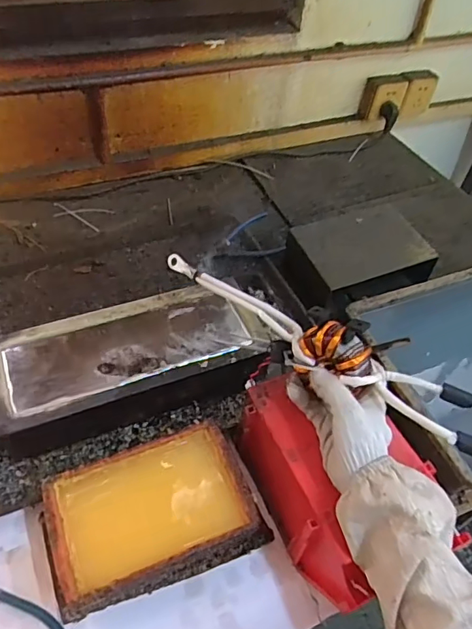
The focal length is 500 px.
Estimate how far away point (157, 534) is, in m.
0.518
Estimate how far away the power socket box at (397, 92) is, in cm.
115.2
